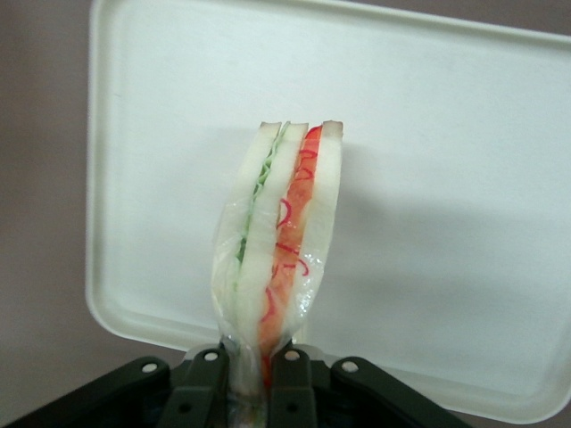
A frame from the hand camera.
Q1. Depth estimate for the spot at pixel (237, 218), please. [cm] Number only.
A1. 15.6

Q2. I'd like to know which is nearer the camera: the spot at pixel (368, 273) or the spot at pixel (59, 308).
A2. spot at pixel (368, 273)

Q3. How much farther from the camera is the spot at pixel (539, 382) than the spot at pixel (328, 175) (cm)? Number only.
A3. 9.8

Q4. Tell me if the spot at pixel (409, 163) is beyond 10 cm from the camera.
A4. yes

